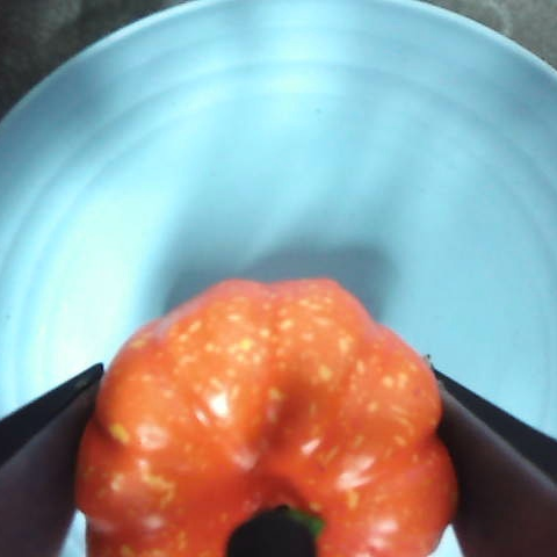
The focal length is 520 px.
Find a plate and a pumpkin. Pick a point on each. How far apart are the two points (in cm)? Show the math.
Plate: pixel (265, 152), depth: about 15.2 cm
Pumpkin: pixel (265, 396), depth: about 9.1 cm
Gap across the image: about 5.7 cm
Depth gap = 15.2 - 9.1 = 6.1 cm
Distance = sqrt(gap across the image^2 + depth gap^2) = sqrt(5.7^2 + 6.1^2) = 8.3 cm
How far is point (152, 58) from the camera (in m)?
0.133
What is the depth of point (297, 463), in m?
0.089
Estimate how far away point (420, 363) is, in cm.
10.4
